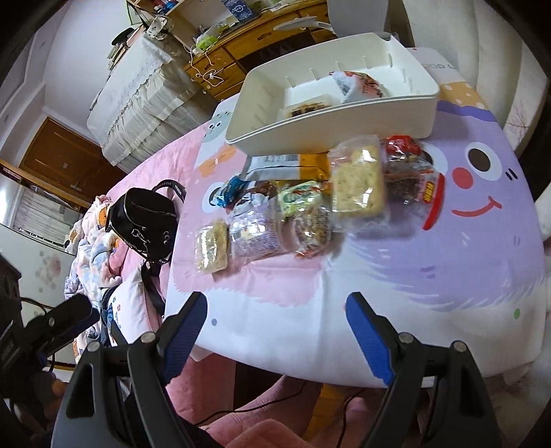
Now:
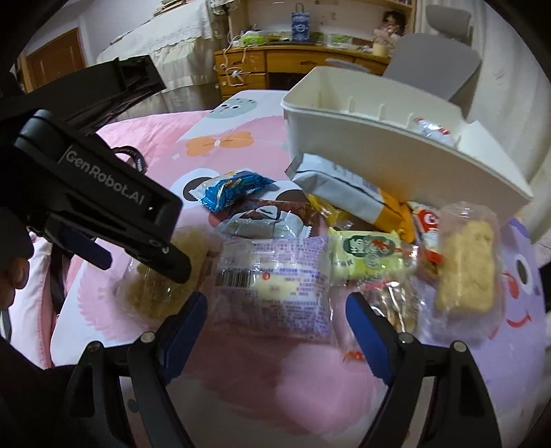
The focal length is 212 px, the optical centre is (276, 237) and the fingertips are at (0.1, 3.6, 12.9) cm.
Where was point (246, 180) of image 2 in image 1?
[233, 184]
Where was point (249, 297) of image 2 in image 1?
[242, 241]
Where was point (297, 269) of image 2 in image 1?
[256, 221]
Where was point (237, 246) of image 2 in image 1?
[234, 221]
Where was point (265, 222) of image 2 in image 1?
[246, 203]
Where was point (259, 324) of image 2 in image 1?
[252, 251]
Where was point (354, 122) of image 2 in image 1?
[263, 131]
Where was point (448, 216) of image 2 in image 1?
[333, 158]
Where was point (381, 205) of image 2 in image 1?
[298, 168]
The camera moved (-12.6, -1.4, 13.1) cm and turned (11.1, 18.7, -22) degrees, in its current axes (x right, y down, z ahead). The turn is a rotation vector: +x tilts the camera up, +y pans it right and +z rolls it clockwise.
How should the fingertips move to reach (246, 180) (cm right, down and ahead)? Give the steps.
Same point in image 1: (233, 184)
Lens distortion: small
Corrected for the turn = (233, 184) rotated by (-11.1, -18.7, 22) degrees = (176, 195)
Disparity in x = 176 − 246 = -70 px
Pixels from centre = 176 − 276 = -100 px
Depth = (focal length × move right − pixels from centre × move ahead) ÷ disparity = (212 × (-12.6) − (-100) × 13.1) ÷ (-70) = (-2671.2 − (-1310)) ÷ (-70) = -1361.2 ÷ (-70) = 19.4 cm
Right of the camera ≈ -2.8 cm
Down from the camera ≈ -5.4 cm
From the fingertips = (right, down, depth) − fingertips = (-2.8, -5.4, 19.4) − (0.1, 3.6, 12.9) = (-2.9, -9.0, 6.5) cm
Between the fingers? no
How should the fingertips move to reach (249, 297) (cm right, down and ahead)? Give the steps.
Same point in image 1: (242, 241)
Lens distortion: small
Corrected for the turn = (242, 241) rotated by (-11.1, -18.7, 22) degrees = (157, 256)
Disparity in x = 157 − 249 = -92 px
Pixels from centre = 157 − 276 = -119 px
Depth = (focal length × move right − pixels from centre × move ahead) ÷ disparity = (212 × (-12.6) − (-119) × 13.1) ÷ (-92) = (-2671.2 − (-1558.9)) ÷ (-92) = -1112.3 ÷ (-92) = 12.1 cm
Right of the camera ≈ -1.6 cm
Down from the camera ≈ 3.6 cm
From the fingertips = (right, down, depth) − fingertips = (-1.6, 3.6, 12.1) − (0.1, 3.6, 12.9) = (-1.7, 0.0, -0.8) cm
Between the fingers? yes
